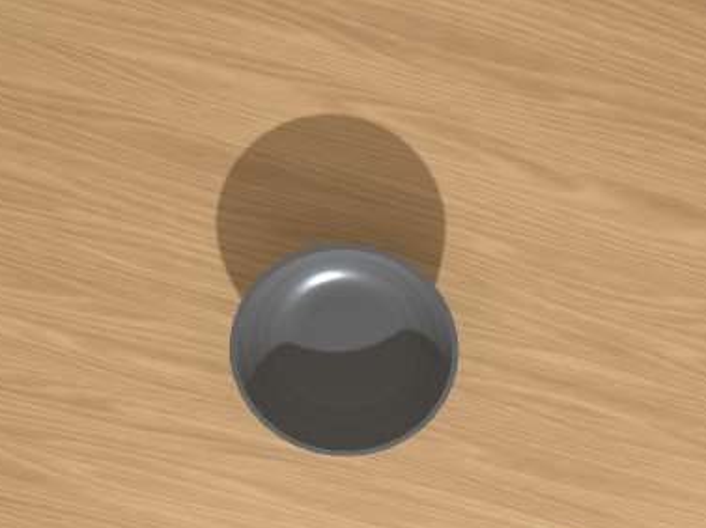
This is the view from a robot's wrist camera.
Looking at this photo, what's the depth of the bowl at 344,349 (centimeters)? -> 35.7 cm or so.
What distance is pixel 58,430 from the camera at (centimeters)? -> 37.9 cm or so.
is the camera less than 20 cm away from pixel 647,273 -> no
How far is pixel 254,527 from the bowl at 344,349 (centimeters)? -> 11.6 cm or so.
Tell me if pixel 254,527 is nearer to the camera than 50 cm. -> yes
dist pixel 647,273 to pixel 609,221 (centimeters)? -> Straight line: 3.3 cm.
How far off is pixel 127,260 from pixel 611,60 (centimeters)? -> About 24.6 cm, straight-line.
